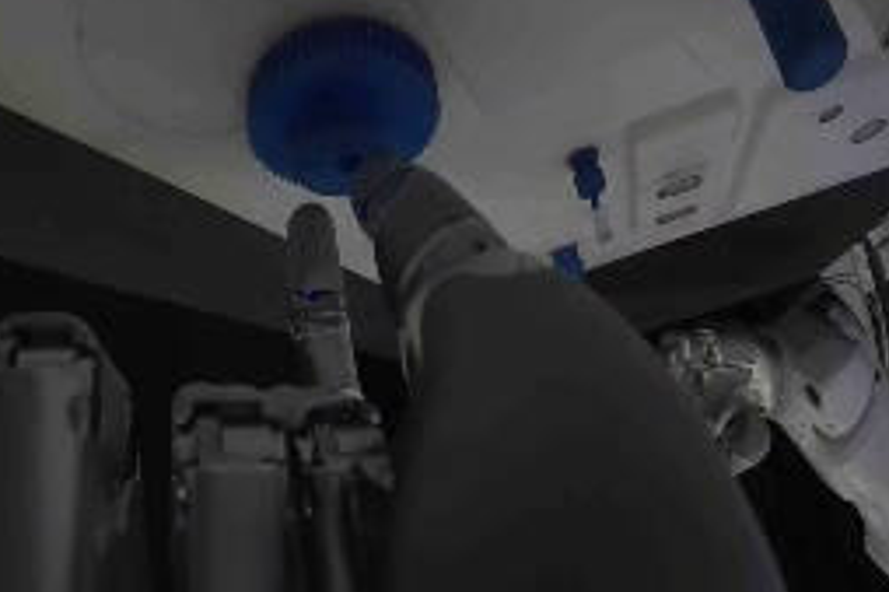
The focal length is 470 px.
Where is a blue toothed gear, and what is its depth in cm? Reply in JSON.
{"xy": [327, 96], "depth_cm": 12.1}
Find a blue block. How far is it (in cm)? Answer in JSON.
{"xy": [806, 40], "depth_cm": 6.9}
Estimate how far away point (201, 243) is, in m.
0.211
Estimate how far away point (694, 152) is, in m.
0.193
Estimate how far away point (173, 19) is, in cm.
10.2
